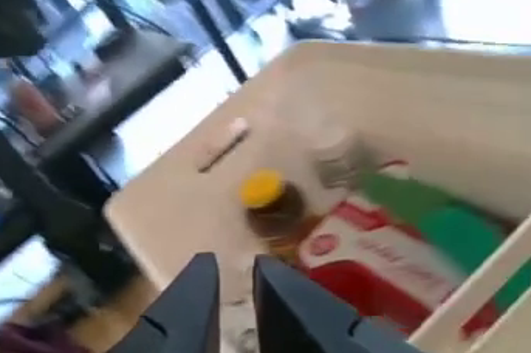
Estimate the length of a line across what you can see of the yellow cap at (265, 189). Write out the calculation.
True size ~ 5.1 cm
Edges: (240, 189), (284, 189)
Size in the image = 284 - 240 = 44 px
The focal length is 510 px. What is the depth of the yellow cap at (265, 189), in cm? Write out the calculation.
Depth = focal length * true size / size in the image = 510 * 5.1 / 44 = 59.1 cm
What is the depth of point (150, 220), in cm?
56.4
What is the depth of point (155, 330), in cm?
7.1
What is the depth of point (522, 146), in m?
0.397
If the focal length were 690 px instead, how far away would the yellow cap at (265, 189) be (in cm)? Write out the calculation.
Depth = focal length * true size / size in the image = 690 * 5.1 / 44 = 80.0 cm
